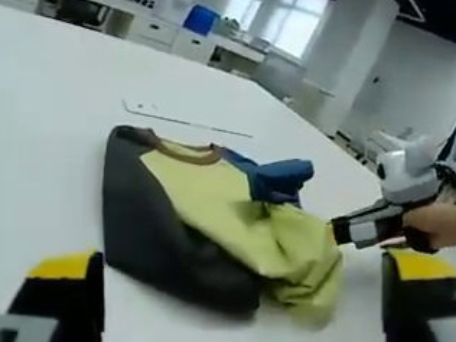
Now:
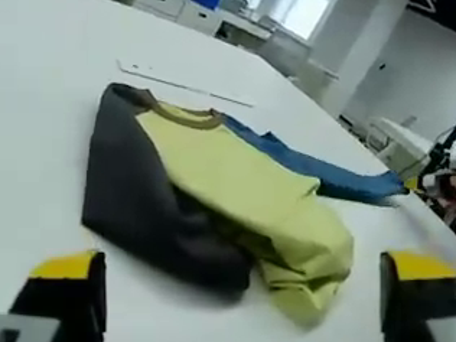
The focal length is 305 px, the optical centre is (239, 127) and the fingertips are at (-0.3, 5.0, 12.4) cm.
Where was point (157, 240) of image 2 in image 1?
[174, 272]
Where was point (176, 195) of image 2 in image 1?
[186, 230]
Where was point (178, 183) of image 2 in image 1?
[186, 219]
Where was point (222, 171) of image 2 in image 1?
[226, 203]
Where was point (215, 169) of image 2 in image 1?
[219, 202]
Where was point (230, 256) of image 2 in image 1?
[240, 282]
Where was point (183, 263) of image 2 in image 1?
[199, 290]
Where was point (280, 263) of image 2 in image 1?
[288, 283]
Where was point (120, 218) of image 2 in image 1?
[137, 254]
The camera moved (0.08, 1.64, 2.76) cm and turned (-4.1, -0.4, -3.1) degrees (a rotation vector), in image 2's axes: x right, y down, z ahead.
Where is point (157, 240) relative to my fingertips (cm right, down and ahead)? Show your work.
Same point in image 1: (174, 272)
Lens distortion: too large to triangulate
Estimated depth ≈ 19.2 cm
Right of the camera ≈ -5.5 cm
Down from the camera ≈ 7.7 cm
From the fingertips = (right, down, depth) − fingertips = (-5.5, 7.7, 19.2) − (-0.3, 5.0, 12.4) = (-5.2, 2.7, 6.8) cm
Between the fingers? no
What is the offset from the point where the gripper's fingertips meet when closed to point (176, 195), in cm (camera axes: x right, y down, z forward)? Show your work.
Same point in image 1: (186, 230)
Lens distortion: small
With the camera's turn undone = (186, 230) rotated by (4.1, 0.4, 3.1) degrees = (184, 203)
Disparity in x = 184 − 176 = 8 px, too small to triangulate
Estimated depth ≈ 23.5 cm
Right of the camera ≈ -5.0 cm
Down from the camera ≈ 5.5 cm
From the fingertips = (right, down, depth) − fingertips = (-5.0, 5.5, 23.5) − (-0.3, 5.0, 12.4) = (-4.7, 0.5, 11.1) cm
Between the fingers? no
